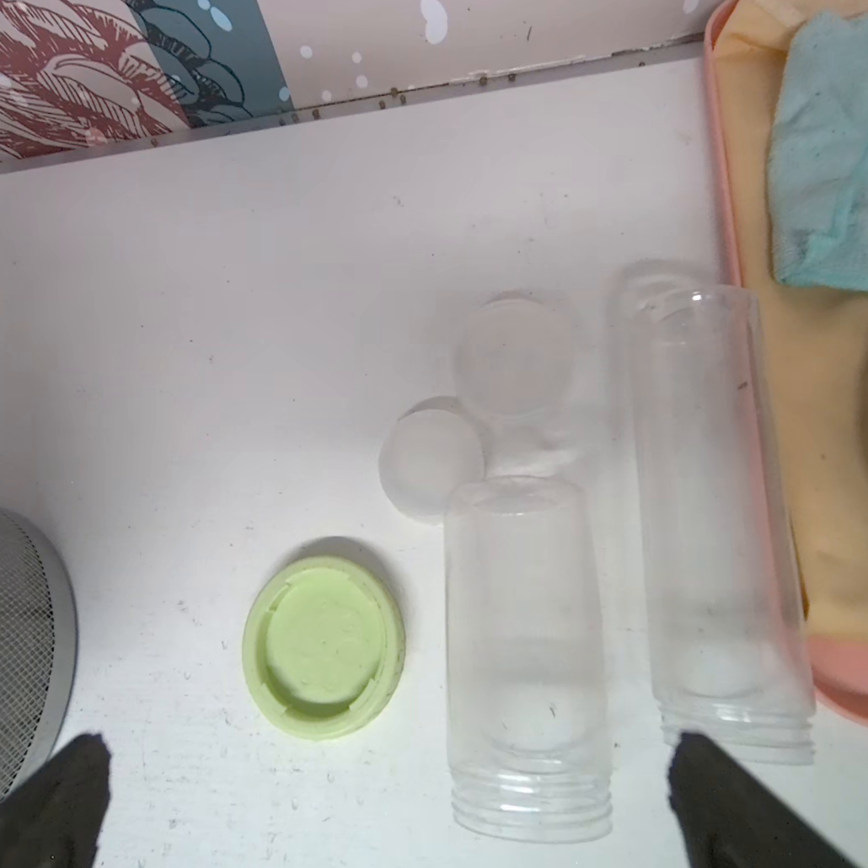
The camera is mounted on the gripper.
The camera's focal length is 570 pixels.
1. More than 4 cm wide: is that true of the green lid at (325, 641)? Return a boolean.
True
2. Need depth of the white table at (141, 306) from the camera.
Approximately 38.3 cm.
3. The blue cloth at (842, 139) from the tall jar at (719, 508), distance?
Approximately 19.7 cm.
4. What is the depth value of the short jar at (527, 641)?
Approximately 27.0 cm.
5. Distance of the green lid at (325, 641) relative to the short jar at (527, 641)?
Approximately 9.9 cm.
